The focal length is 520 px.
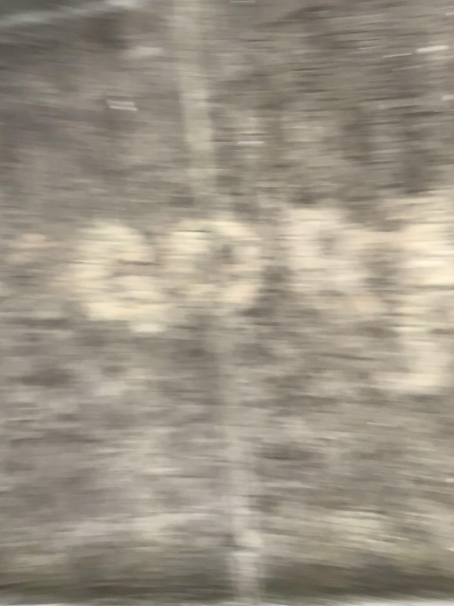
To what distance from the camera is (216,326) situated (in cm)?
199

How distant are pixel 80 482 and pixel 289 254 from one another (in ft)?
3.93

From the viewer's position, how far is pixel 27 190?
2.02m

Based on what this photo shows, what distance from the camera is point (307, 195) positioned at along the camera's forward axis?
6.45 ft

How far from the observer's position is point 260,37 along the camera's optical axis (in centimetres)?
195

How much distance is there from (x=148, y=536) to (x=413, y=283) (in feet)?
4.59

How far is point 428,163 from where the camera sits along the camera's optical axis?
6.39 ft

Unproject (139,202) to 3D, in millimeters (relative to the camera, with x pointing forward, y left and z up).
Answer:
(1993, 336, 383)

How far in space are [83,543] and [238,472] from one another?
26.4 inches

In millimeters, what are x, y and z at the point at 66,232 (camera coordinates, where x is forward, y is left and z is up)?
(2016, 622, 274)

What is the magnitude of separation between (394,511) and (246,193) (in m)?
1.33

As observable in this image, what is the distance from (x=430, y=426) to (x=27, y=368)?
1562 millimetres

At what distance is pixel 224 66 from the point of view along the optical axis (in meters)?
1.96

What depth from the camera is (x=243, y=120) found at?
196cm

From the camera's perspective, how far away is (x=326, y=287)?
197 centimetres

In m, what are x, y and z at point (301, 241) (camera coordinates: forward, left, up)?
(1.97, -0.28, 0.23)

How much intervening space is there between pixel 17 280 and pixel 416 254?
5.03ft

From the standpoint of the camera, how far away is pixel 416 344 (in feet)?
6.43
